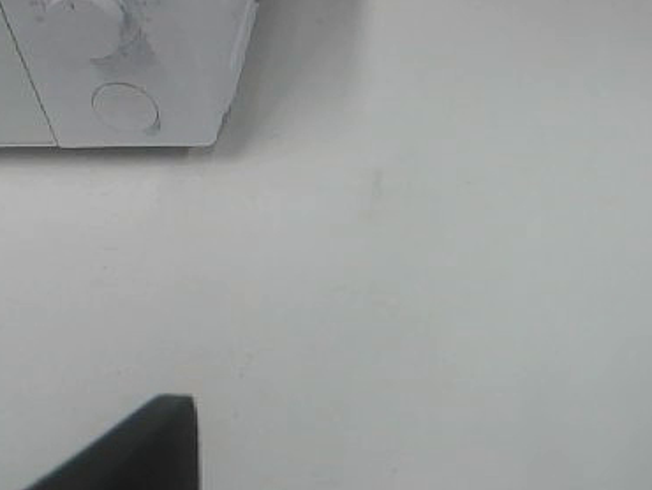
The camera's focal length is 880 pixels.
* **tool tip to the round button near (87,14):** 36.4 centimeters
